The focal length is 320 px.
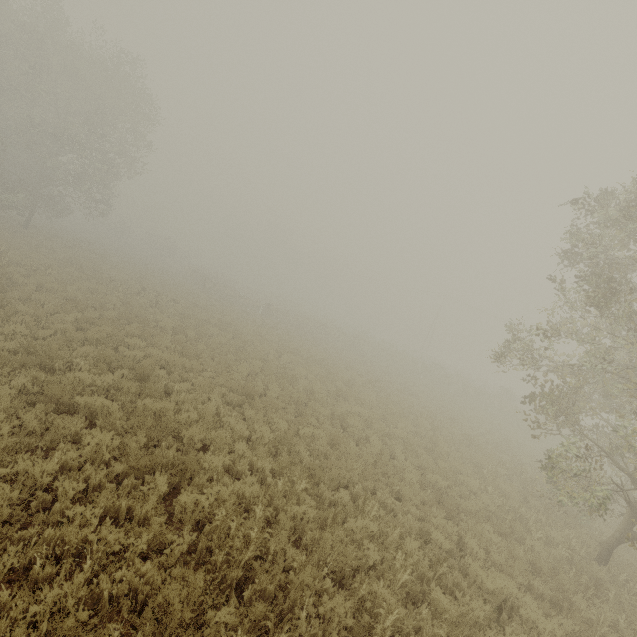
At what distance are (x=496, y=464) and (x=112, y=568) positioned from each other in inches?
567

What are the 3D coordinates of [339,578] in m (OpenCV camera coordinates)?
(0.38, 4.64, 5.68)

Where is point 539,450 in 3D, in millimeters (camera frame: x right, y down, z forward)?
(15069, 8974, 21672)

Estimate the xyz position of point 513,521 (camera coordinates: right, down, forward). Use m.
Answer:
(5.73, 5.97, 9.38)

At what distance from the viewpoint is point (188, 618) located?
3.82 meters

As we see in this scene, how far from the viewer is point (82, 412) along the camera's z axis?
292 inches

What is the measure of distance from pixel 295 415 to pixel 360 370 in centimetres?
1248

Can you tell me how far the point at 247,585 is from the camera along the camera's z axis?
16.4 ft

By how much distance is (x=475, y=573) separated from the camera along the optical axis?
21.9 feet

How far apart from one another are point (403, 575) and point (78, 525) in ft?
18.1

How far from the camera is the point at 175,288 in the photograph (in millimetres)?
27203

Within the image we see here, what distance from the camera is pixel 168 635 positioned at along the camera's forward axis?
376 cm

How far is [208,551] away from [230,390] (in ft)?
21.0

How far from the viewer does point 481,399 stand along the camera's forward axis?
30797 mm

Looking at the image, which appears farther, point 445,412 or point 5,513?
point 445,412

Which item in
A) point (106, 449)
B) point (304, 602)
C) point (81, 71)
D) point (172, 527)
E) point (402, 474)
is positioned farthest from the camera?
point (81, 71)

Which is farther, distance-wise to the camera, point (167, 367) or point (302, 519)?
point (167, 367)

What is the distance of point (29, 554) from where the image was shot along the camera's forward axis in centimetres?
417

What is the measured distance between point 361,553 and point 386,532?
1034 millimetres

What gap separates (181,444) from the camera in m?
7.93

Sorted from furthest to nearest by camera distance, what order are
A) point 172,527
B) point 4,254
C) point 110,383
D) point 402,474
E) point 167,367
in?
1. point 4,254
2. point 167,367
3. point 402,474
4. point 110,383
5. point 172,527

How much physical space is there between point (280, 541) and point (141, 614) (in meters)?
2.19

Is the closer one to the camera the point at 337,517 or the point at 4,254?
the point at 337,517
